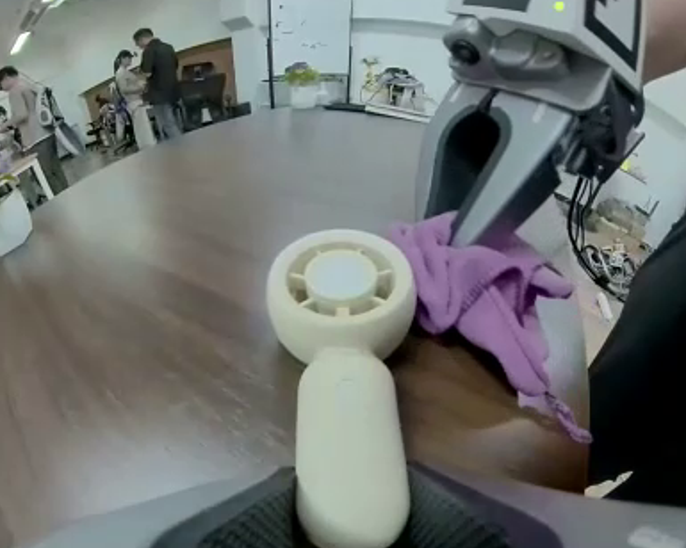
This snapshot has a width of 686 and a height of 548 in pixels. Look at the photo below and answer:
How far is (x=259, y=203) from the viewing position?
28.1 cm

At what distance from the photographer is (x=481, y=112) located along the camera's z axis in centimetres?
14.5

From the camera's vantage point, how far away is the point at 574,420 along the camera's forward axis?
10.8 cm

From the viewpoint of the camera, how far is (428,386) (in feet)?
0.417

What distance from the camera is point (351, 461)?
74mm

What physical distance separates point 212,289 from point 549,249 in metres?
0.319

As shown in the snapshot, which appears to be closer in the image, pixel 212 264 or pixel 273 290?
pixel 273 290

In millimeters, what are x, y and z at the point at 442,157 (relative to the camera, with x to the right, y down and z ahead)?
(63, -77, 169)

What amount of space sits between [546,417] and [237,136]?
2.153 ft

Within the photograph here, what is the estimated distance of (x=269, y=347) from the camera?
0.470ft

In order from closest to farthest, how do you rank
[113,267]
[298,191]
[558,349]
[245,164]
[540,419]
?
1. [540,419]
2. [558,349]
3. [113,267]
4. [298,191]
5. [245,164]

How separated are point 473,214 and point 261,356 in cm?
14.0

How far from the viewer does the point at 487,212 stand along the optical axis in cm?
13.5

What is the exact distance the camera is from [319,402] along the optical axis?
0.090m

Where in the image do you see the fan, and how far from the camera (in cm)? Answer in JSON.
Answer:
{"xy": [346, 340], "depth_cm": 10.5}

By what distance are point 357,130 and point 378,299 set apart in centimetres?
57.2

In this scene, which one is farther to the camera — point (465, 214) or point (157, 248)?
point (157, 248)

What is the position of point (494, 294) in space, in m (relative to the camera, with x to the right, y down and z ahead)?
(0.077, 0.008, 0.128)
